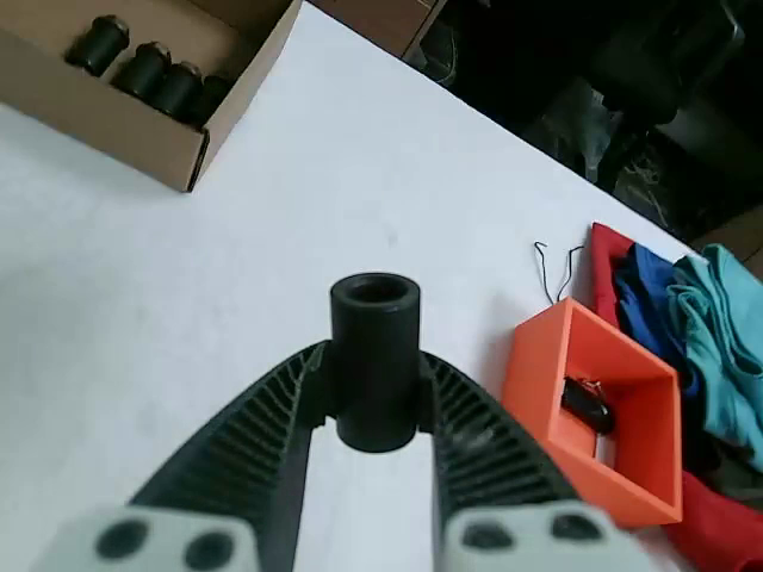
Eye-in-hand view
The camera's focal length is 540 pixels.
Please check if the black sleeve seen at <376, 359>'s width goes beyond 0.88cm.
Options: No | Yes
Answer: Yes
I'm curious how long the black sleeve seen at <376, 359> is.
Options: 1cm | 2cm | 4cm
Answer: 4cm
